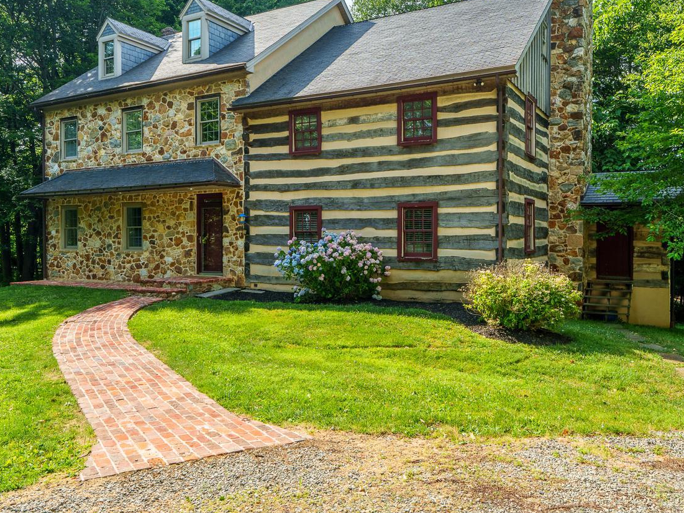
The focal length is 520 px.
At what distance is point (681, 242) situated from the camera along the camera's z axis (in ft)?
35.5

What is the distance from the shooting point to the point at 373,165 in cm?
1321

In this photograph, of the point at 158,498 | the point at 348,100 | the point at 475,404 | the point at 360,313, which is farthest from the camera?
the point at 348,100

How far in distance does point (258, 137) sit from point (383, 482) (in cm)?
1226

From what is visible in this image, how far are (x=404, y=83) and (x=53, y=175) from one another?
46.3 feet

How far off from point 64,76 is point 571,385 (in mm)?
23720

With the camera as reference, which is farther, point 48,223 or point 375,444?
point 48,223

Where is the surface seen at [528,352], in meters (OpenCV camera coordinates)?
(3.10, 1.56, 8.45)

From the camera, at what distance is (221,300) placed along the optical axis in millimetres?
13212

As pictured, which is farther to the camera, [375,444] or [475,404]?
[475,404]

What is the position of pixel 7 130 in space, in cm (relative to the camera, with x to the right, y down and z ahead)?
(-1333, -514, 2159)

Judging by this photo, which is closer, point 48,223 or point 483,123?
point 483,123

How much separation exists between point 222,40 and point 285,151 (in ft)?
19.0

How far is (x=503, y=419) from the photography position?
5.70m

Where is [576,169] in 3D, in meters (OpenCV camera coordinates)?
(7.15, -2.68, 15.34)

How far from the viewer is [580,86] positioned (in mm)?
15125

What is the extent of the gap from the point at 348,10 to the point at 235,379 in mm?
16549

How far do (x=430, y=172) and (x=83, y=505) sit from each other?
33.6ft

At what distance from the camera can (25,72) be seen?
22.5 metres

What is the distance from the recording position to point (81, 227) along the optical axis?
18.7 meters

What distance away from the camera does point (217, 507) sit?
3.89m

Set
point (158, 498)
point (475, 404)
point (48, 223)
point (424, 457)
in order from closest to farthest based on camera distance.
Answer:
point (158, 498) < point (424, 457) < point (475, 404) < point (48, 223)

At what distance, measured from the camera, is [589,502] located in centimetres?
391
